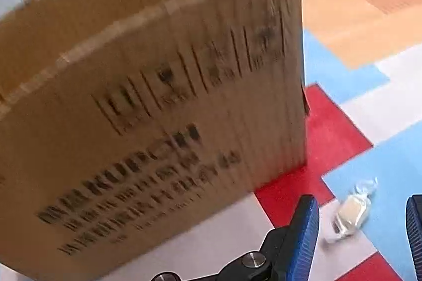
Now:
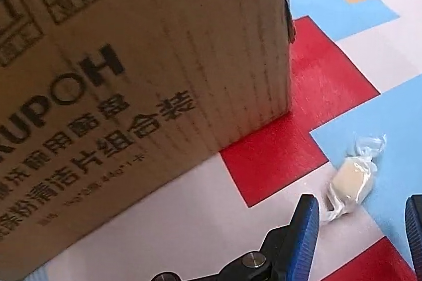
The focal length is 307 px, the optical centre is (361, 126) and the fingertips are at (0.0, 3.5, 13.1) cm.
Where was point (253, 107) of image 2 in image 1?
[280, 159]
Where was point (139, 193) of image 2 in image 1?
[194, 221]
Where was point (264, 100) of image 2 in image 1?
[288, 154]
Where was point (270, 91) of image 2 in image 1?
[292, 148]
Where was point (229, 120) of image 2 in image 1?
[263, 169]
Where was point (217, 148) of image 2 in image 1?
[253, 190]
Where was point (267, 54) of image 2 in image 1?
[291, 126]
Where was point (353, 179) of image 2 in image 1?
[353, 209]
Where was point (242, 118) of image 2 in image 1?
[272, 167]
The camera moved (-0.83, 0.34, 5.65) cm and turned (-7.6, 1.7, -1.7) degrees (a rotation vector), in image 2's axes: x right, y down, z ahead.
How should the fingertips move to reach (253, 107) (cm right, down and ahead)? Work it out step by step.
In image 1: (280, 159)
Lens distortion: too large to triangulate
Depth ≈ 13.4 cm
Right of the camera ≈ -5.0 cm
Down from the camera ≈ -0.9 cm
Offset = (right, down, depth) - fingertips = (-5.0, -0.9, 13.4) - (0.0, 3.5, 13.1) = (-5.0, -4.4, 0.3) cm
Would closing now pinch that exact spot? no
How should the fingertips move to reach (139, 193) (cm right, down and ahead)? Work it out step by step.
In image 1: (194, 221)
Lens distortion: too large to triangulate
Depth ≈ 11.9 cm
Right of the camera ≈ -10.9 cm
Down from the camera ≈ 3.3 cm
Offset = (right, down, depth) - fingertips = (-10.9, 3.3, 11.9) - (0.0, 3.5, 13.1) = (-10.9, -0.2, -1.2) cm
Would closing now pinch that exact spot? no
